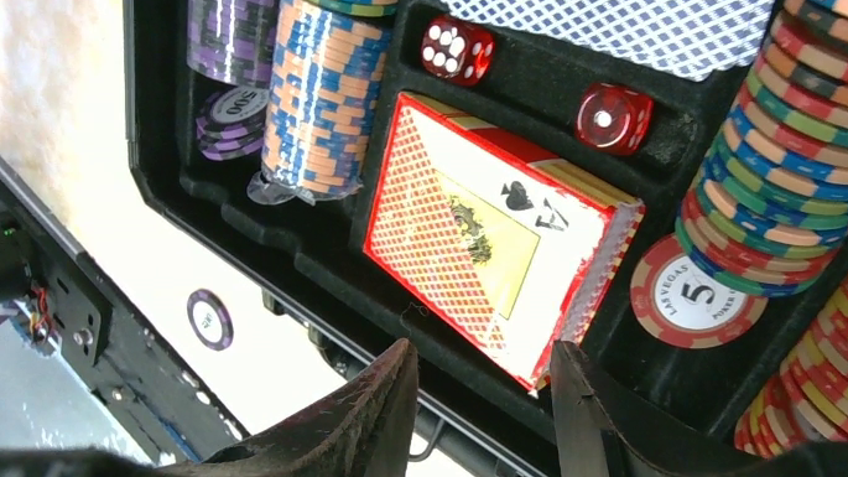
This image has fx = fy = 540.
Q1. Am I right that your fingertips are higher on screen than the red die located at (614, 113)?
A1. no

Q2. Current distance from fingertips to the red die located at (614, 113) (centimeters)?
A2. 7.6

